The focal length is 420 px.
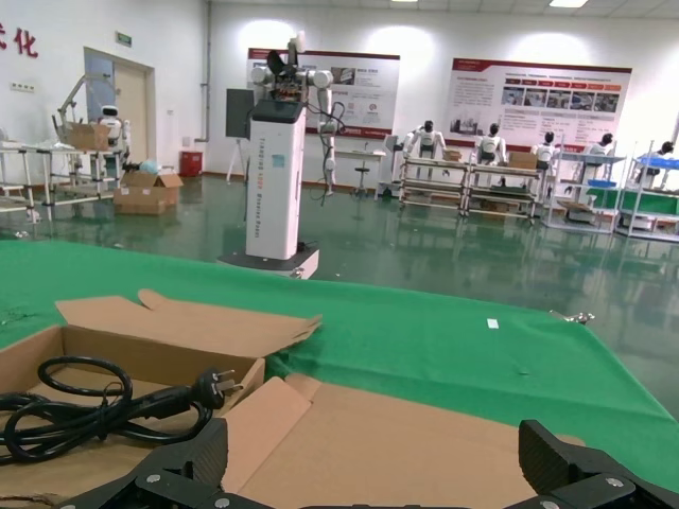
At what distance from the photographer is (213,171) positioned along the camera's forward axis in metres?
7.14

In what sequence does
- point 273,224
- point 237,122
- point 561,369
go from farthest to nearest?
point 237,122 → point 273,224 → point 561,369

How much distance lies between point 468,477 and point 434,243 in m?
4.16

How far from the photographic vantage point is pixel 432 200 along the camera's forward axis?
622.6 cm

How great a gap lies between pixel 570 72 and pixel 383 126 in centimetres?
273.6

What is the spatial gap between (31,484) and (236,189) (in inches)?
252.14

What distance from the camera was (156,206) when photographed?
4.82 metres

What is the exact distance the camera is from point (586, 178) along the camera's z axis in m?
5.63

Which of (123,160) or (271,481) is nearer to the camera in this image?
(271,481)

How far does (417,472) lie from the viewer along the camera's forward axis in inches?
14.21

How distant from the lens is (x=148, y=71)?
5967 mm

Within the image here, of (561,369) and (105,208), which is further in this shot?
(105,208)

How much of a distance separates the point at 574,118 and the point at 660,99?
1.08 m

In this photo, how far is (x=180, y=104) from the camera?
653.9 cm

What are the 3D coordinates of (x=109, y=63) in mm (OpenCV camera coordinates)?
(-3047, -2550, 5400)

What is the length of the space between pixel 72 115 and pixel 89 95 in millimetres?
369

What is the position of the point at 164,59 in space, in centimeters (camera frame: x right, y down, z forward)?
(-262.9, -293.3, 612.5)

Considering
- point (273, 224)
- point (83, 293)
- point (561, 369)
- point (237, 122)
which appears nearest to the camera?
point (561, 369)

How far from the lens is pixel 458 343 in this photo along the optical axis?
0.63 meters

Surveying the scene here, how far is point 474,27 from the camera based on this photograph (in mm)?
5939

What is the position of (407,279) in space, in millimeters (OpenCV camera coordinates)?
(523, 177, 3297)

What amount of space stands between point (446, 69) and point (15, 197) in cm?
566.6

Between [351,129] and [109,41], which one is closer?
[109,41]
